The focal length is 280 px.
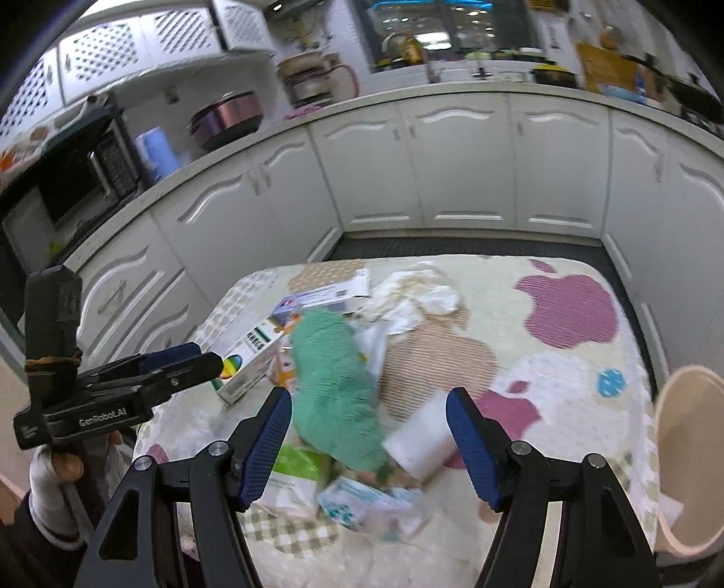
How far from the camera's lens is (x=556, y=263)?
28.9cm

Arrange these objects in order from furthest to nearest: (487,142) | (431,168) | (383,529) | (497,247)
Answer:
(497,247) > (431,168) > (487,142) > (383,529)

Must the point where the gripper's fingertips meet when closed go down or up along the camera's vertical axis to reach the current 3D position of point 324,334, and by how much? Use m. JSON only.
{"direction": "up", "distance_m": 0.026}

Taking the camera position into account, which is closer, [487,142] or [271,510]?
[271,510]

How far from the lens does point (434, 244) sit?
4.326ft

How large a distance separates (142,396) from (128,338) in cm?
66.1

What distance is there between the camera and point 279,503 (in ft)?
0.539

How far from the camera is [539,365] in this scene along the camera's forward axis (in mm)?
214

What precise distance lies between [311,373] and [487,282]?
0.230m

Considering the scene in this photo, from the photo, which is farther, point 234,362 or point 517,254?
point 517,254

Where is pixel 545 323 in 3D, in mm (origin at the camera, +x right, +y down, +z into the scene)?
(186, 2, 243)

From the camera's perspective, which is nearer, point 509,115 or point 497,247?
point 509,115

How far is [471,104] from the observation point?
2.637ft

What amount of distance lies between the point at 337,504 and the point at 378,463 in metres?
0.040

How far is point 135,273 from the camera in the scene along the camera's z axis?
21.43 inches

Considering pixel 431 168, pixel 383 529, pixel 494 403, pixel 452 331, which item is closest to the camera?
pixel 383 529

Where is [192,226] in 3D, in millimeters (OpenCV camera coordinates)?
(-520, -287, 695)

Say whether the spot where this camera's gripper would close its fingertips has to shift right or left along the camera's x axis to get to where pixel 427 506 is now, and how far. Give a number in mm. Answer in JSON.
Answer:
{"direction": "right", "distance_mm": 44}

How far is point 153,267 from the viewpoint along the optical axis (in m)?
0.595

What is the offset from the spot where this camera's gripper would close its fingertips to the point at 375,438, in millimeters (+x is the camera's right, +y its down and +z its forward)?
(6, 42, 48)

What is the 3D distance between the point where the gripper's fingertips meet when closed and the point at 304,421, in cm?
7.4

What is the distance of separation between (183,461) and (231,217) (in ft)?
3.111

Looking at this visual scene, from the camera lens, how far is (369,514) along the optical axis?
5.42 inches

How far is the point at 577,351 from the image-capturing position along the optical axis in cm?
20.8

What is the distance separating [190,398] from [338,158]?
1.271 m

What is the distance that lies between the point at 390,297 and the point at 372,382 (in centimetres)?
11.5

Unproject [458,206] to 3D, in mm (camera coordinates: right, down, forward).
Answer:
(444, -545, 1191)
